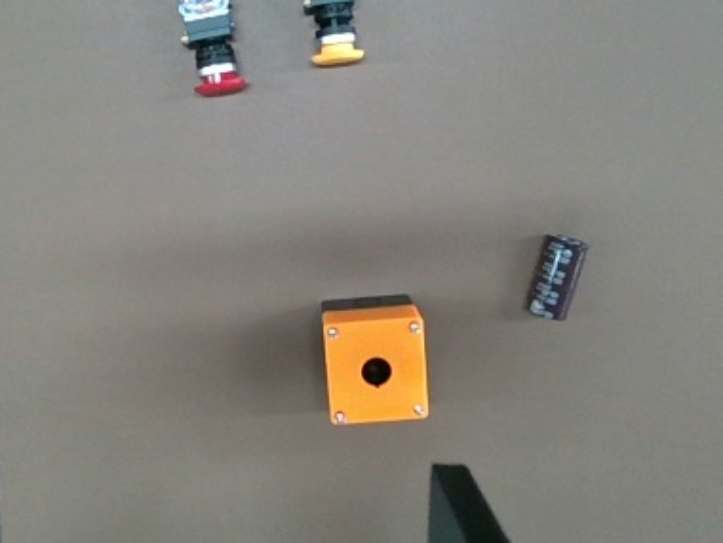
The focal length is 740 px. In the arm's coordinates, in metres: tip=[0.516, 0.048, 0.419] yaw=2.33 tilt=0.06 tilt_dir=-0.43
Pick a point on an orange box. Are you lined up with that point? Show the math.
Orange box: pixel (371, 334)
Spot straight below the gripper: (278, 216)
Gap right in the image ≈ 0.069 m
Gap up in the image ≈ -0.077 m
Image right, in the arm's axes = (cos(yaw), sin(yaw)) = (cos(2.33), sin(2.33)) = (-0.688, 0.725)
Image up, in the arm's axes = (-sin(yaw), cos(yaw)) = (-0.725, -0.688)
Move = gap right × image right + gap up × image up = 0.069 × (-0.688, 0.725) + (-0.077) × (-0.725, -0.688) = (0.008, 0.103) m
Target = tip + move = (0.516, 0.048) + (0.008, 0.103) = (0.524, 0.151) m
Length of the move = √(0.008² + 0.103²) = 0.103 m
Lined up (within 0.02 m)? 0.103 ≥ 0.02, so no
